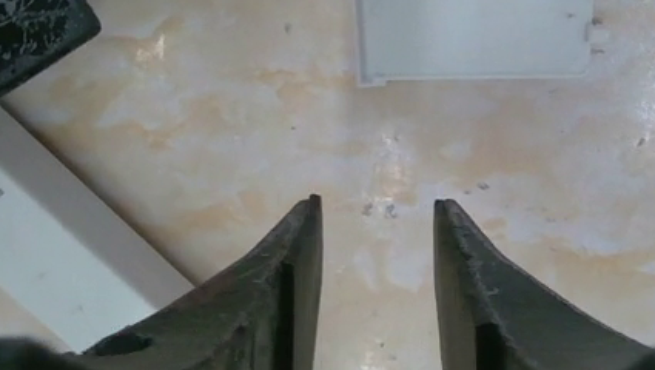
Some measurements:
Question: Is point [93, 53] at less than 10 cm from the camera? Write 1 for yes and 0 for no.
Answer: 0

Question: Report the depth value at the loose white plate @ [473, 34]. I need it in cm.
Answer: It's roughly 17.1 cm from the lens.

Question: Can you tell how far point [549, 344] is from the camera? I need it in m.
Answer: About 0.073 m.

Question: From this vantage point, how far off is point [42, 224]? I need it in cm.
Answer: It's 20.2 cm away.

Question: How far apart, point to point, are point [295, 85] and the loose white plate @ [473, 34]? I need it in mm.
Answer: Approximately 52 mm.

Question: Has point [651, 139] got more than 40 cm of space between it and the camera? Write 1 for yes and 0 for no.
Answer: 0

